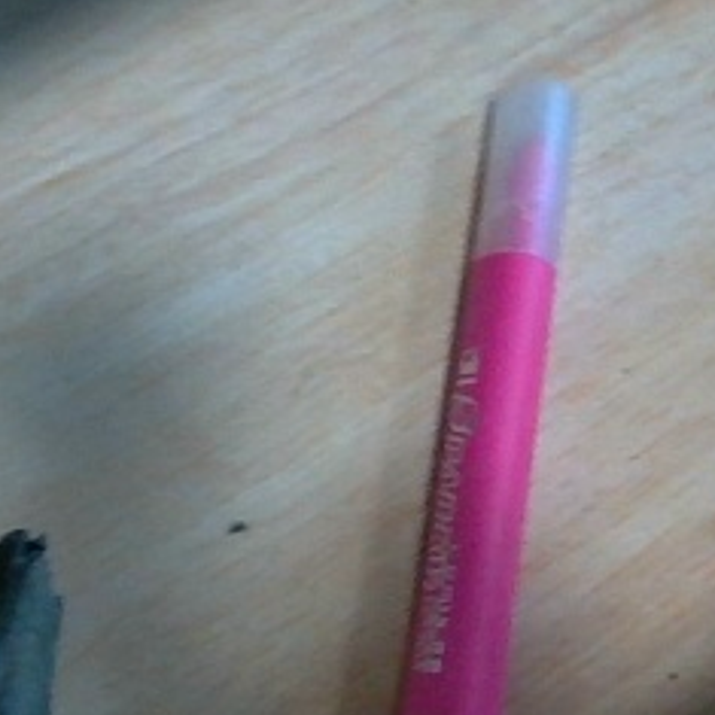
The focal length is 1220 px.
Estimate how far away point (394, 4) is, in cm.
24.6
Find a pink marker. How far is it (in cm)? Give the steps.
Location: (476, 479)
Opposite edges: (434, 451), (534, 463)
Span in the image = √((534 − 434)² + (463 − 451)²) = 101 px
Real span ≈ 1.7 cm
Depth = focal length × real span ÷ span in the image = 1220 × 1.7 ÷ 101 = 20.5 cm
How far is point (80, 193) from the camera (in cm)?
23.1
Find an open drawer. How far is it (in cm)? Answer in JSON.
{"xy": [53, 299], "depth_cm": 22.5}
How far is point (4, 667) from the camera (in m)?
0.085
